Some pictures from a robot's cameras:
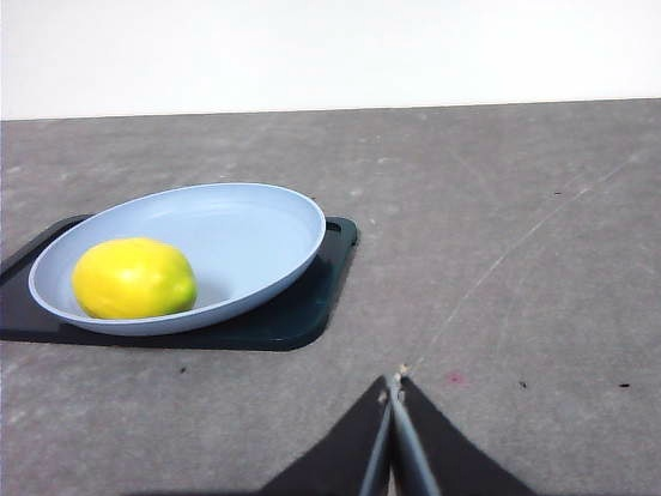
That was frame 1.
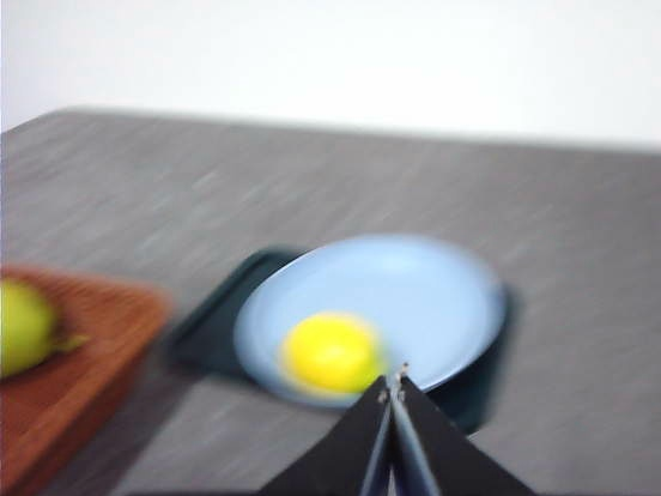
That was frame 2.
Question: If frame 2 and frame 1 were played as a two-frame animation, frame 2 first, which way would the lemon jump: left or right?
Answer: left

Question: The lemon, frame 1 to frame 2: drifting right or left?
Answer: right

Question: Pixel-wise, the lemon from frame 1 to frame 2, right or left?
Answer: right

